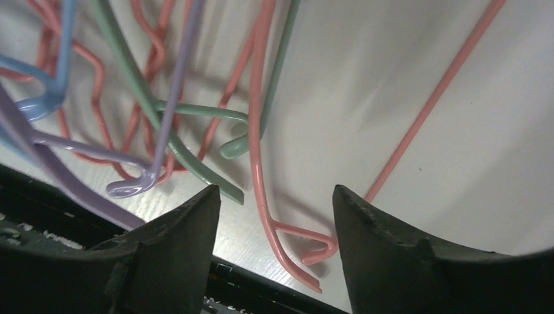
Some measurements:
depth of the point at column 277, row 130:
7 in
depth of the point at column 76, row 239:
8 in
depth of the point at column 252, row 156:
6 in
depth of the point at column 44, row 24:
6 in
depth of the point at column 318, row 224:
8 in
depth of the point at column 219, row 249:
8 in
